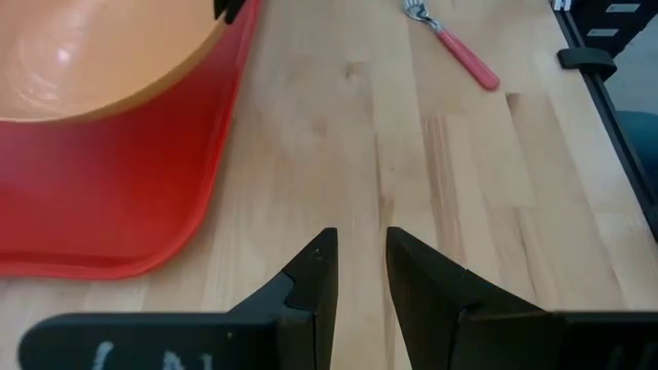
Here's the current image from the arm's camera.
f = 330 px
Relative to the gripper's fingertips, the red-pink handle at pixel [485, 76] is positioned 0.16 metres right, 0.05 metres up and 0.28 metres forward.
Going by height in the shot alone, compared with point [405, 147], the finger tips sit lower.
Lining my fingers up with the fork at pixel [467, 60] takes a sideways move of 0.14 metres right.
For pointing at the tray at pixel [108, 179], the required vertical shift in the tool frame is down.
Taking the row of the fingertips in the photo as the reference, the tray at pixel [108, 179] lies above it.
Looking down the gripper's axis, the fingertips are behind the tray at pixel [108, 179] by 0.19 metres.
